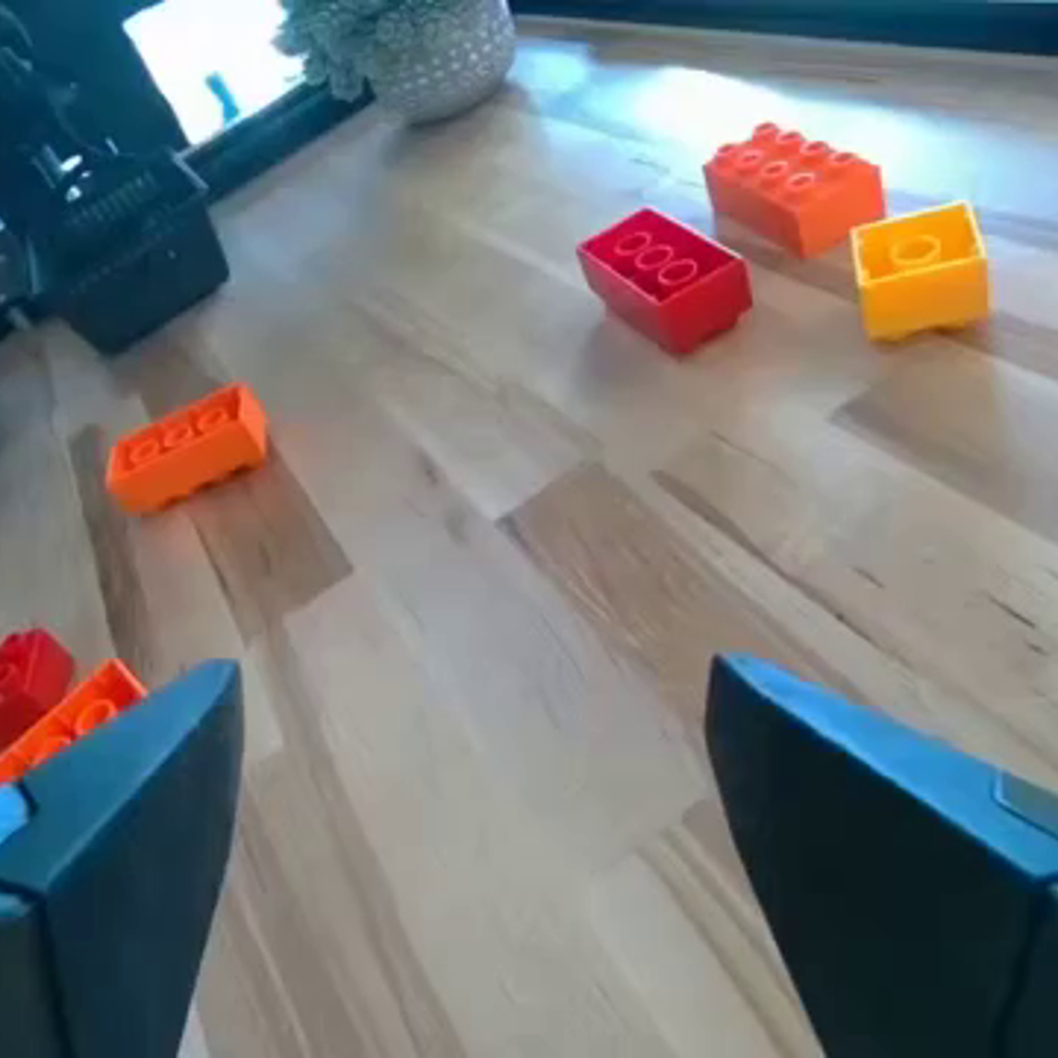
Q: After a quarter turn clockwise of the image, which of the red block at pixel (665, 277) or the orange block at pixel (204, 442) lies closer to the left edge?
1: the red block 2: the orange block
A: 2
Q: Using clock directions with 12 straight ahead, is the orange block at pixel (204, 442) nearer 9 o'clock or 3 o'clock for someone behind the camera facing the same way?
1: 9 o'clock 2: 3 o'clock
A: 1
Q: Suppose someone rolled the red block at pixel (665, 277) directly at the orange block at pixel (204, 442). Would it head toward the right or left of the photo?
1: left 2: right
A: 1
